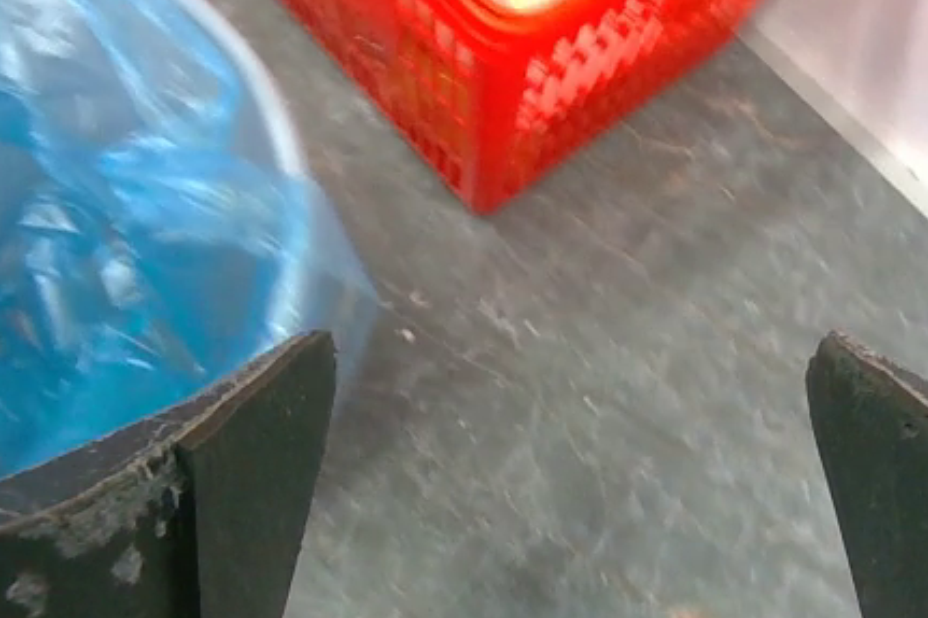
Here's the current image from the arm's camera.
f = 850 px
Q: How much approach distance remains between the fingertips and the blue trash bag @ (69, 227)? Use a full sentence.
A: Measured along the approach axis, the fingertips are short of the blue trash bag by 13.7 cm.
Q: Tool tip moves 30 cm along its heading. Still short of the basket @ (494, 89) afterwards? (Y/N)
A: N
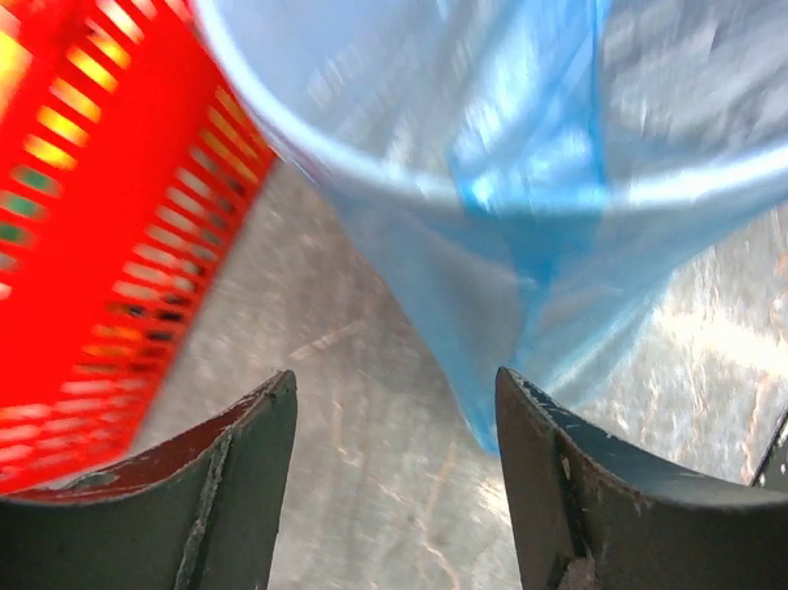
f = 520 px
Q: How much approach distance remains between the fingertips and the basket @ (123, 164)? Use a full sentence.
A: Measured along the approach axis, the fingertips are short of the basket by 18.9 cm.
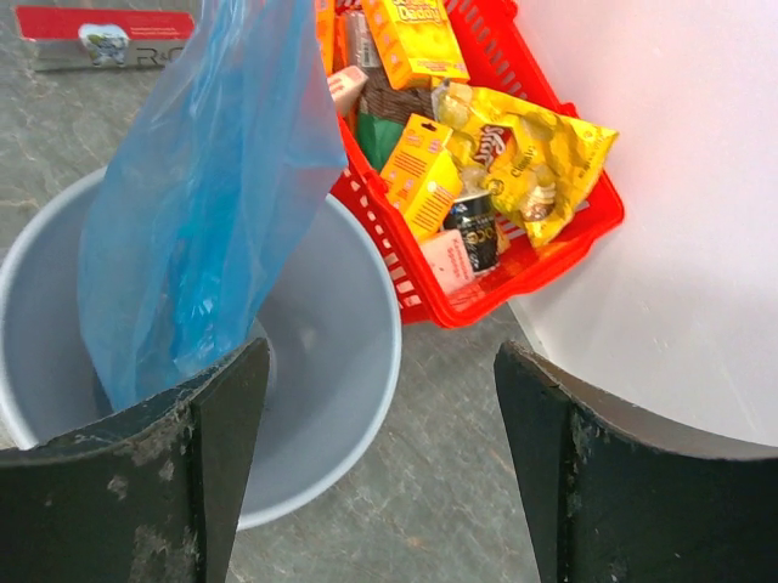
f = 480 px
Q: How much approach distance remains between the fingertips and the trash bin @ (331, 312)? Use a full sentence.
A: Measured along the approach axis, the fingertips are short of the trash bin @ (331, 312) by 17.7 cm.
